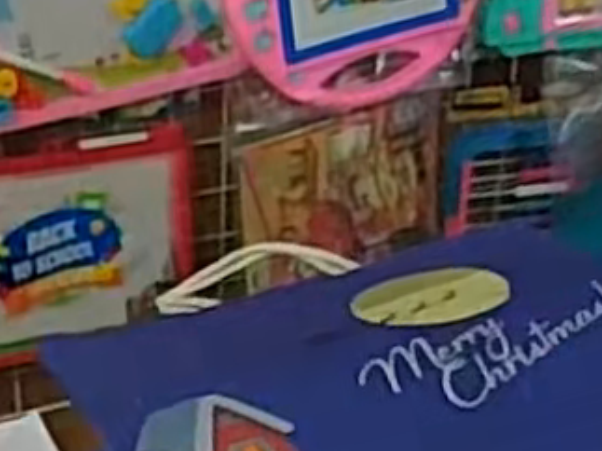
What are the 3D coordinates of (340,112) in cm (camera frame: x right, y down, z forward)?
(3.9, -11.4, 129.5)

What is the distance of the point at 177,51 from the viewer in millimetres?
1197

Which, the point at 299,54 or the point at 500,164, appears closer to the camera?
the point at 299,54

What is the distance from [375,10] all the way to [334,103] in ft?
0.34

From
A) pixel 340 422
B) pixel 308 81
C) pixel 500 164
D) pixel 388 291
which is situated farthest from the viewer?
pixel 500 164

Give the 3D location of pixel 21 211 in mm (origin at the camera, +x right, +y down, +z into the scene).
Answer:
(-267, -13, 1227)

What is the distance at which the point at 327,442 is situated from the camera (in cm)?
46.5

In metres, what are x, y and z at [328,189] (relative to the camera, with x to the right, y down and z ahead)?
(0.029, -0.038, 1.334)

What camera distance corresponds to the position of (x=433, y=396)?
0.49m

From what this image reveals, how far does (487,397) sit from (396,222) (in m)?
0.91

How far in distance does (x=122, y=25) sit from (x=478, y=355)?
2.368 ft

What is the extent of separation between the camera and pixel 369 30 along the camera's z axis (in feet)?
4.13

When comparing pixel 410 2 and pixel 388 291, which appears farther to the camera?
pixel 410 2

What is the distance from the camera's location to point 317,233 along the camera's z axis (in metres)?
1.35

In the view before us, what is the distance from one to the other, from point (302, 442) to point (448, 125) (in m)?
0.97

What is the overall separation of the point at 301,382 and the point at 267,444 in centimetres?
4.9

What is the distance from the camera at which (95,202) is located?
1258 millimetres

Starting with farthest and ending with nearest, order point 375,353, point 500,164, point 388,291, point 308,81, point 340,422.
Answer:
point 500,164, point 308,81, point 388,291, point 375,353, point 340,422

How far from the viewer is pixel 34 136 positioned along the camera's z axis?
47.09 inches

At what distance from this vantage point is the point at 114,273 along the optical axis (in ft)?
4.23

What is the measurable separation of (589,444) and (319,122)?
849 mm

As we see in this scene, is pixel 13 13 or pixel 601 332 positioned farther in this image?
pixel 13 13

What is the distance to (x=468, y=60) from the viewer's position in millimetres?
1331
